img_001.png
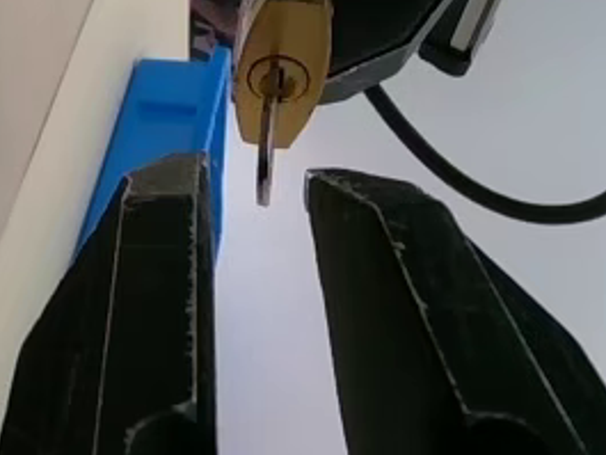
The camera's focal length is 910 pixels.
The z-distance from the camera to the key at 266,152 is eleven centimetres.
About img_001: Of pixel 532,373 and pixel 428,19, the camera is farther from pixel 428,19.
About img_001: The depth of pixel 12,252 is thirty-eight centimetres.
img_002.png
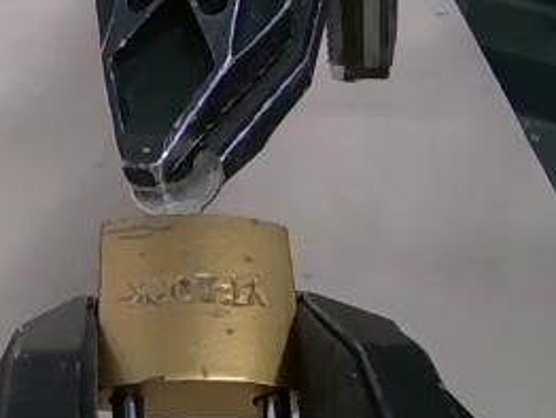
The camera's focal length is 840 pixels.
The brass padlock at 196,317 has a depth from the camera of nine centimetres.
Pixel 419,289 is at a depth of twenty-six centimetres.
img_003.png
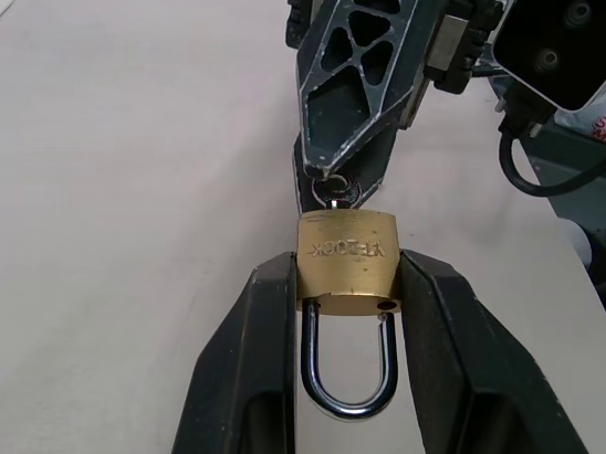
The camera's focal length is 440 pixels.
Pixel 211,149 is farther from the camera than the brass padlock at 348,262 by eighteen centimetres.
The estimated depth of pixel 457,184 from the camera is twenty-seven centimetres.
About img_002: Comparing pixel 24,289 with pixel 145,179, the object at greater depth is pixel 24,289.
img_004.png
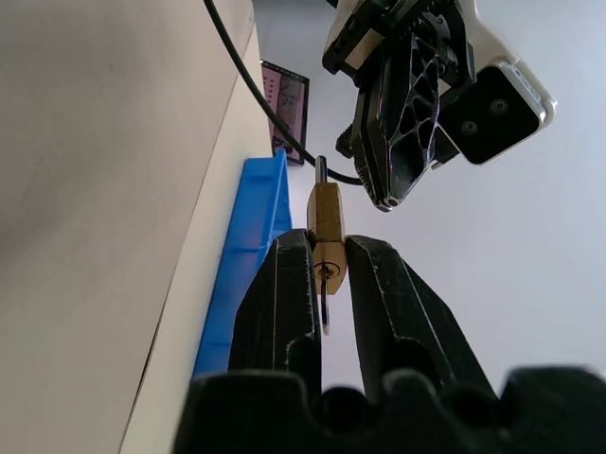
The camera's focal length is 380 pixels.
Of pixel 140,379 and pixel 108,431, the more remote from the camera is pixel 140,379.
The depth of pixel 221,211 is forty-five centimetres.
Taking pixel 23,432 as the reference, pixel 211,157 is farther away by twenty-three centimetres.
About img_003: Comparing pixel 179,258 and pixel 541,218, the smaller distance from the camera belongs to pixel 179,258.
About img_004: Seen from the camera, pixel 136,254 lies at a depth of twenty-five centimetres.
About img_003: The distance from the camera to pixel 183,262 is twenty-one centimetres.
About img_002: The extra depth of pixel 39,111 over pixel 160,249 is seventeen centimetres.
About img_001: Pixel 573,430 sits seven centimetres from the camera.
